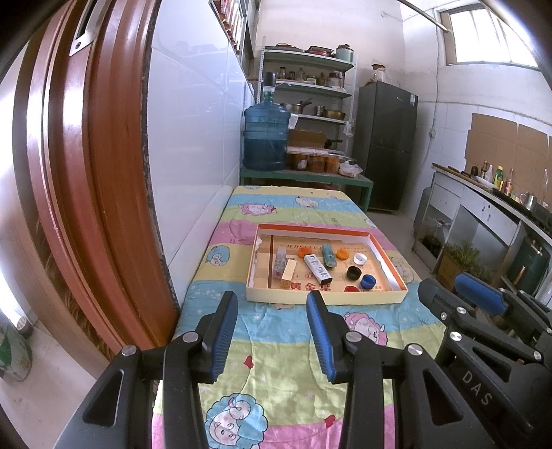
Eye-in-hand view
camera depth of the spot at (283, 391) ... 213 millimetres.
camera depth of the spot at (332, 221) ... 647 millimetres.
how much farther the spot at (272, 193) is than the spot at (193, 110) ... 521 millimetres.
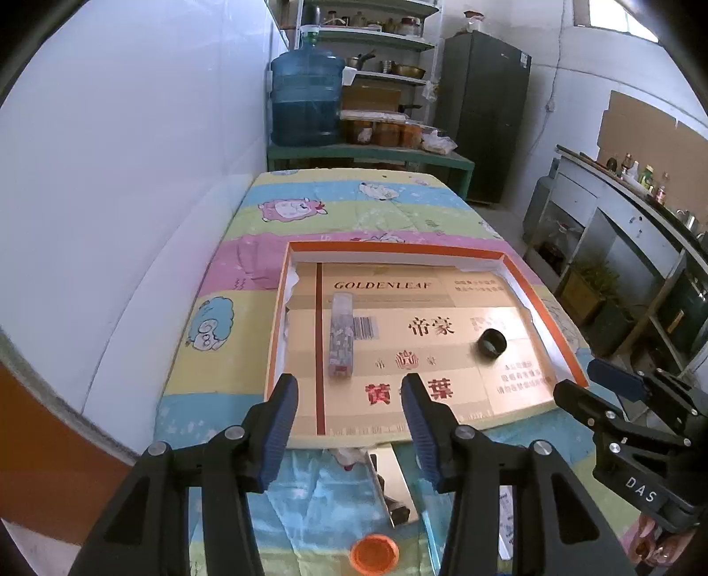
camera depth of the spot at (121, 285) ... 154 millimetres.
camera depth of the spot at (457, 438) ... 71 millimetres.
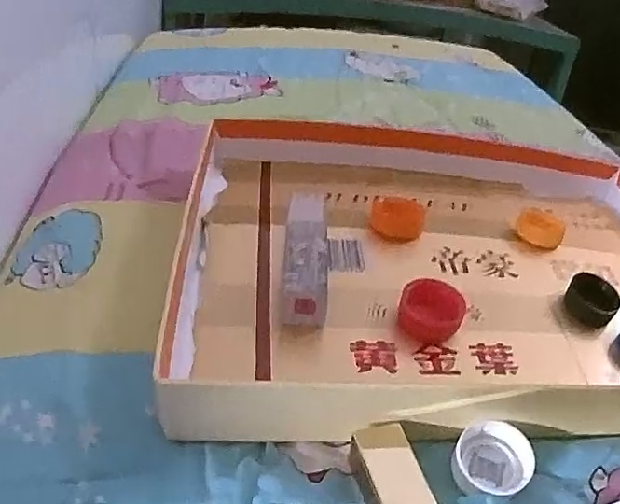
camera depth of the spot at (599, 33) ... 1919 millimetres.
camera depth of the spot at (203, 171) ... 323 millimetres.
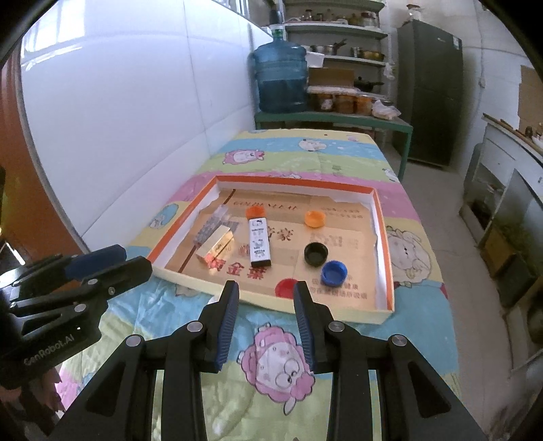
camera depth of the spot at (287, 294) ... 221 millimetres.
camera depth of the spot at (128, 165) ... 306 millimetres.
